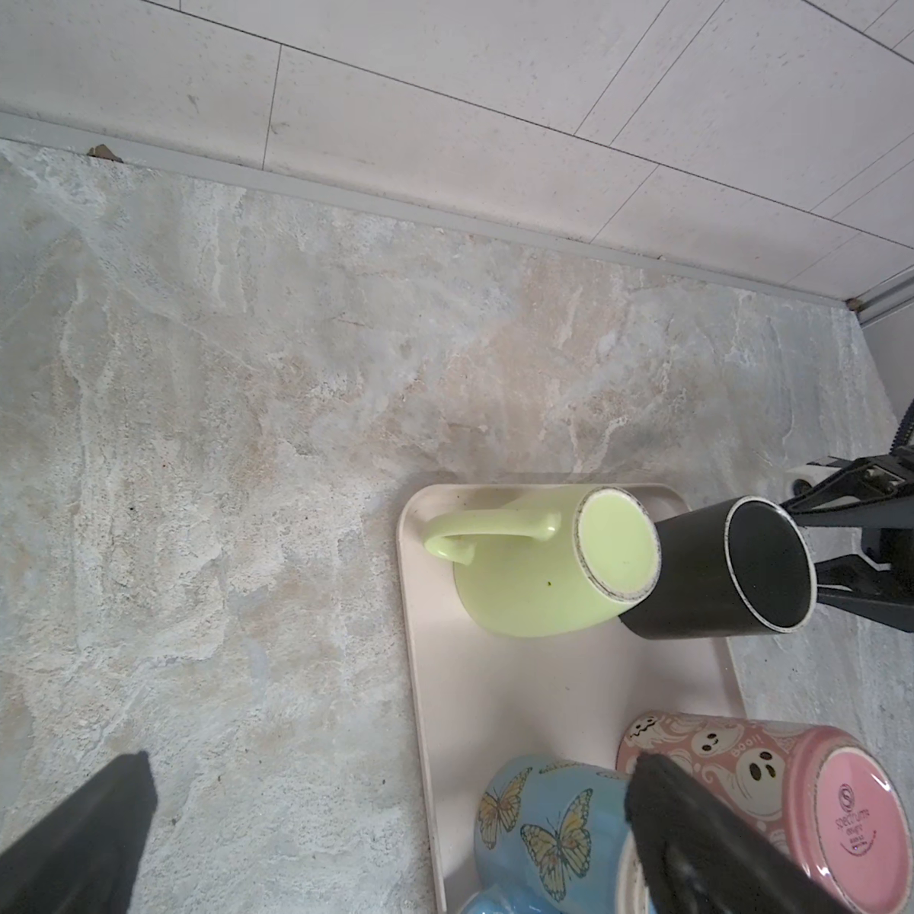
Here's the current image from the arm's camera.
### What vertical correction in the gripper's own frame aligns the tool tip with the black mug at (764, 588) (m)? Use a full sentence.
The gripper's vertical error to the black mug at (764, 588), expressed in its own frame, is 0.120 m down.

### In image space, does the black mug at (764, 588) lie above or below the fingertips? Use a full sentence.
In the photo, the black mug at (764, 588) is above the fingertips.

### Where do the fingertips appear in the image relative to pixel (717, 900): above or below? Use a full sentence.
In the image, the fingertips are above pixel (717, 900).

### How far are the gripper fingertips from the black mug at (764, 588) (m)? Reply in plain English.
Straight-line range from the fingertips to the black mug: 0.336 m.

